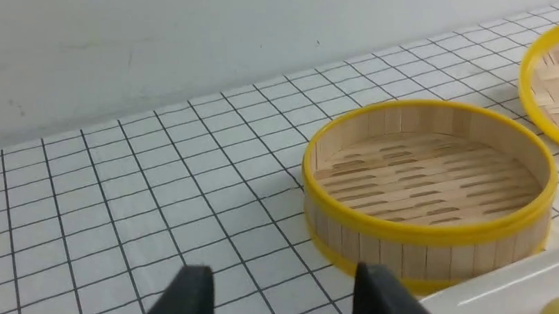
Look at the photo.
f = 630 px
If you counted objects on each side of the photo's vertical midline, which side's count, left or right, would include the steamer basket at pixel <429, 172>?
Right

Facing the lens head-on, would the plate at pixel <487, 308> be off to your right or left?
Left

